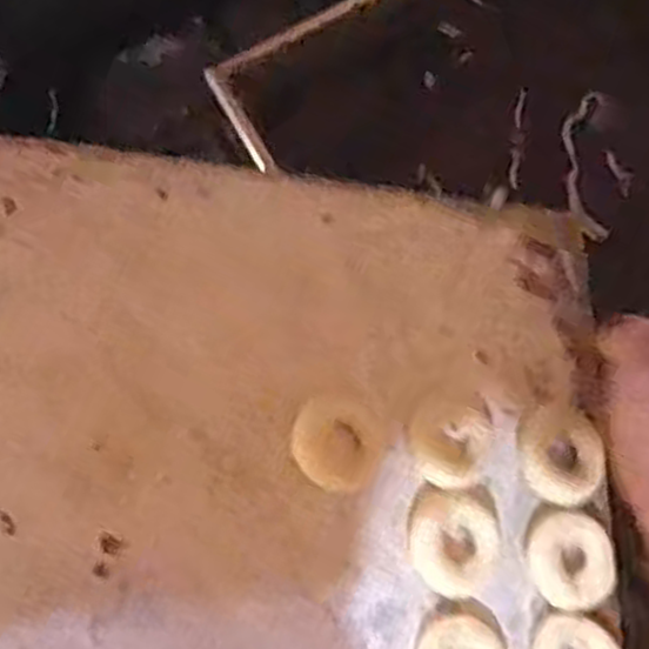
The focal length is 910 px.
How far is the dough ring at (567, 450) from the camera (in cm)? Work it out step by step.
Endpoints: (562, 406), (562, 506)
True size: about 7.7 cm
Apparent size = 506 - 406 = 100 px
Distance = focal length * true size / apparent size = 910 * 7.7 / 100 = 70.1 cm
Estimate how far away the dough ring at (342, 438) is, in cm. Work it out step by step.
Endpoints: (336, 396), (336, 493)
True size: about 7.1 cm
Apparent size = 493 - 396 = 97 px
Distance = focal length * true size / apparent size = 910 * 7.1 / 97 = 66.6 cm
